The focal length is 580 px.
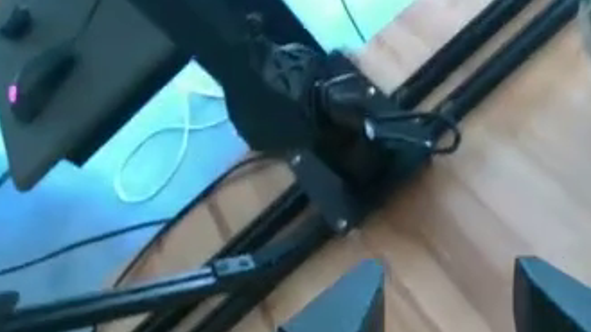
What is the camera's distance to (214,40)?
1.369ft

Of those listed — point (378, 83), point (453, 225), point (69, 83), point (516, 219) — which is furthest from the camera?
point (69, 83)

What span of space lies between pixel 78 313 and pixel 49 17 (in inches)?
28.09

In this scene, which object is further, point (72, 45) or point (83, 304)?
point (72, 45)

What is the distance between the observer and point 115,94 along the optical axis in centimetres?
83.2

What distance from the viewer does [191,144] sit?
2.34 metres

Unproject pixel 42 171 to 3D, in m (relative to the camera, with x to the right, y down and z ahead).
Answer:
(-0.330, 0.008, 0.847)

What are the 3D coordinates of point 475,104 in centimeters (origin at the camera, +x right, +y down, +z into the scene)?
(17.6, -6.0, 55.1)

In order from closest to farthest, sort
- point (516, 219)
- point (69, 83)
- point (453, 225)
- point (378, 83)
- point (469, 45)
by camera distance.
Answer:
1. point (516, 219)
2. point (453, 225)
3. point (469, 45)
4. point (378, 83)
5. point (69, 83)

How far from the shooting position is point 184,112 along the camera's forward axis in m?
2.49

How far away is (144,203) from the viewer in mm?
2322

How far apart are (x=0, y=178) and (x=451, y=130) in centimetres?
295.5

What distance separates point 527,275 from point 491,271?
1.288 feet

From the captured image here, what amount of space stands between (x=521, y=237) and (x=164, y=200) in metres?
1.92

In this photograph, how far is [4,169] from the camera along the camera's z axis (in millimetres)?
3106

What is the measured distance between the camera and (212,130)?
2.31 metres

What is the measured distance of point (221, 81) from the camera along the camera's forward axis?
44.6 centimetres

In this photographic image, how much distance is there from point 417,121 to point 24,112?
2.019 ft

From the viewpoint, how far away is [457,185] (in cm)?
51.9

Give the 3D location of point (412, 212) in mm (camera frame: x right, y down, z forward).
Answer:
(110, 43, 533)

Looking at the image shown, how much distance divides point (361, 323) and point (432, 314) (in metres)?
0.42

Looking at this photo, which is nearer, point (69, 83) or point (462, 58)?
point (462, 58)

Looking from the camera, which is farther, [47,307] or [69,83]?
[69,83]
